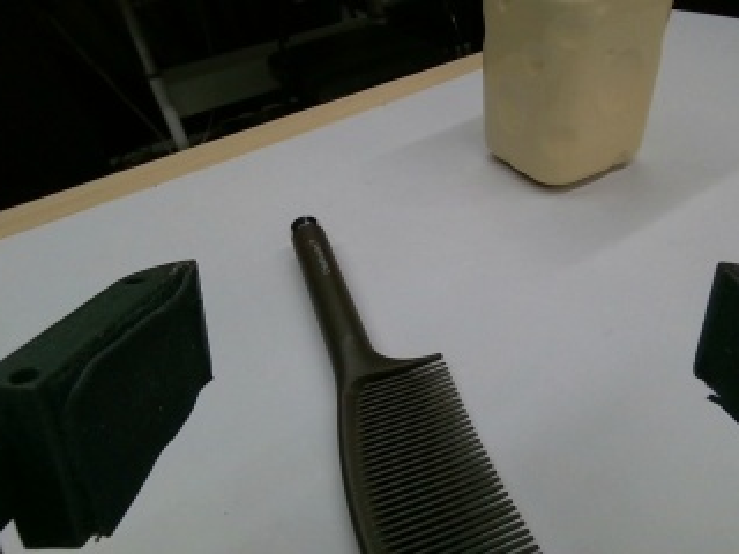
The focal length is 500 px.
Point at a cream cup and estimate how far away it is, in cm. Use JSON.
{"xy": [569, 88], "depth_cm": 26.5}
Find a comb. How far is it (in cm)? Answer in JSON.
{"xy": [391, 391], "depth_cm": 20.0}
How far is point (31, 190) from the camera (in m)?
1.481
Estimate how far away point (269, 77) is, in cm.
159.1
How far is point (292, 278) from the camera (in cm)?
26.8
